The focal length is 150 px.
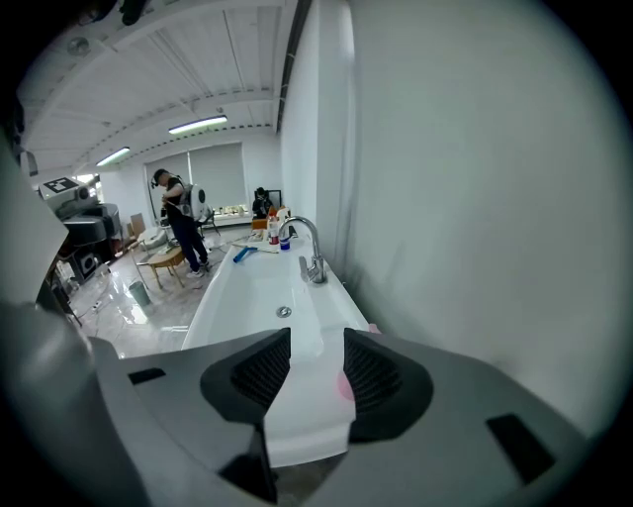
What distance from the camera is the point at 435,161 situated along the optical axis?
0.915 ft

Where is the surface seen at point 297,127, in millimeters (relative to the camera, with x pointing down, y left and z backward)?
(-1071, 165, -1023)

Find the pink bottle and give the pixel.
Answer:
(342, 385)

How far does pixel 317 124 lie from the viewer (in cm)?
54.6

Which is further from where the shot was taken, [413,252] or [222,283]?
[222,283]

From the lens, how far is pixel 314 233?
51.4 cm

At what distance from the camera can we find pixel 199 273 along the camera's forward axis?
1837 millimetres

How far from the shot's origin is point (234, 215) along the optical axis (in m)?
3.962

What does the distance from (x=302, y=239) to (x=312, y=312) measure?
0.624 m

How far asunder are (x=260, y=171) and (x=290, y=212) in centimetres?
244.4

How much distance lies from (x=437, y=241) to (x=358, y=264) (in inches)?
17.75

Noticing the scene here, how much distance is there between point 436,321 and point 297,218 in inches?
21.30

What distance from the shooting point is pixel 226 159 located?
3.242m

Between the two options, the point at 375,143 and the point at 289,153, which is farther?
the point at 289,153

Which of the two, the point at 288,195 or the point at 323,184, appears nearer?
the point at 323,184

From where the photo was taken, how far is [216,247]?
109.36 inches

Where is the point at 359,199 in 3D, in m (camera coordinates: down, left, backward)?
(-0.259, -0.200, -0.661)

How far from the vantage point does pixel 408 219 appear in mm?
408
